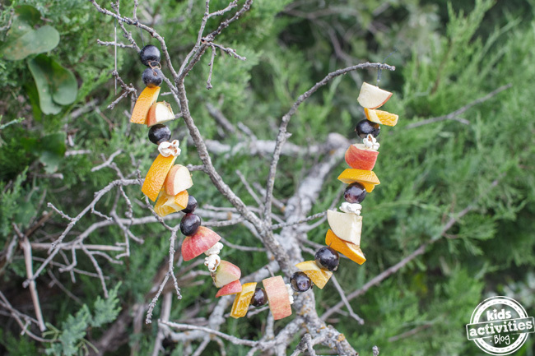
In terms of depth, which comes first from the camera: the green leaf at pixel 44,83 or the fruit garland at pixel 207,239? fruit garland
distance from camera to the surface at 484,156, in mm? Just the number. 833
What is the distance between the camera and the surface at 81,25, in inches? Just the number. 24.6
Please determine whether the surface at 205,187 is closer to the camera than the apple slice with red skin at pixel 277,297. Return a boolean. false
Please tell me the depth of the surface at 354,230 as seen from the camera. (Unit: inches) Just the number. 19.9
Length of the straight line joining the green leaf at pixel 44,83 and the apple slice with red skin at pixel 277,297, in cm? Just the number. 37.4
